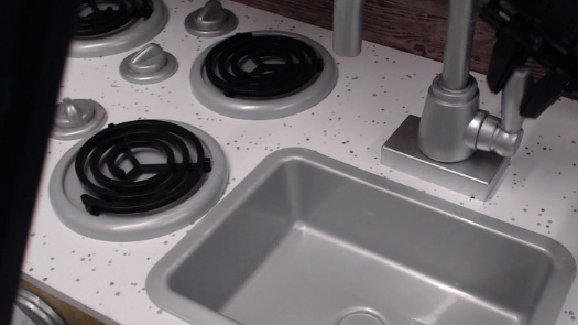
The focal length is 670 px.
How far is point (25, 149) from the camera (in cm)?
14.5
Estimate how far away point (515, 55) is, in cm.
44.5
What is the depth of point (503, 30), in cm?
42.9
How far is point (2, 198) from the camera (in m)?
0.147
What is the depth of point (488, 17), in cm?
44.3
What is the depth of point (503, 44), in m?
0.435
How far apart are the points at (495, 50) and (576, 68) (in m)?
0.054
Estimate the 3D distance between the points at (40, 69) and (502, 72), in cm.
35.9
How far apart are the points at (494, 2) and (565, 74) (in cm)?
6.8
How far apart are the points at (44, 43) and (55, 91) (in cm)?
1.1
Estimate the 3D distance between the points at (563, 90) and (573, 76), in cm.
1.2
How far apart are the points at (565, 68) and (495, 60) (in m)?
0.049
